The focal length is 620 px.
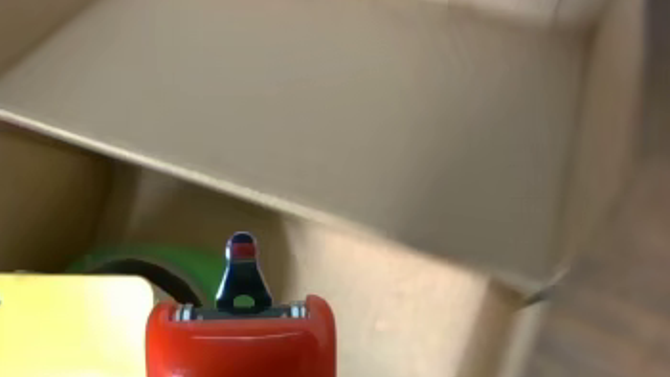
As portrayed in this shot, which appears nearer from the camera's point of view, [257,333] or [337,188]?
[257,333]

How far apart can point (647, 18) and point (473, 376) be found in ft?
0.521

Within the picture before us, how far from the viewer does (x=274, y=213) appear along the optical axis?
0.281 meters

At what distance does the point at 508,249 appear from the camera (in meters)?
0.170

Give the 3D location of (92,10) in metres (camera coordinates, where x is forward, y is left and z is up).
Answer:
(0.242, 0.097, 0.071)

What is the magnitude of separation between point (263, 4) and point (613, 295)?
182 millimetres

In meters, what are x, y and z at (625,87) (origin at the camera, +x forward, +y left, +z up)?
(0.264, -0.114, 0.040)

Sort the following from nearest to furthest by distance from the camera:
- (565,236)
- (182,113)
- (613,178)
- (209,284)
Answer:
1. (565,236)
2. (182,113)
3. (209,284)
4. (613,178)

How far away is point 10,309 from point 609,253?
227 mm

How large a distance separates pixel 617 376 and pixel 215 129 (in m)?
0.185

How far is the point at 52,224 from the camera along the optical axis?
0.253 m

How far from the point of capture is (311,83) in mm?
219

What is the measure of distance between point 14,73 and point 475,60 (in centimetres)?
16.6

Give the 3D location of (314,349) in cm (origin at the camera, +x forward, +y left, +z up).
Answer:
(7.3, 0.2, -1.9)

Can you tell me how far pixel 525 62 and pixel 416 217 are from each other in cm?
9.8

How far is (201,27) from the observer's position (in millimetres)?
240

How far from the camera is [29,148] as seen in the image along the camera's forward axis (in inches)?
8.85

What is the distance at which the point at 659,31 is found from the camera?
0.265m

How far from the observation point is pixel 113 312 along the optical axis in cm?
19.1

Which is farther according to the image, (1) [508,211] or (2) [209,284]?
(2) [209,284]

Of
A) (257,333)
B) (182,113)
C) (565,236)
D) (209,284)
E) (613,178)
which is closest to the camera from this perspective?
(257,333)

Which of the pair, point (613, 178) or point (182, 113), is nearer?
point (182, 113)

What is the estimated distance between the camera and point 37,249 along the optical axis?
24.5 centimetres
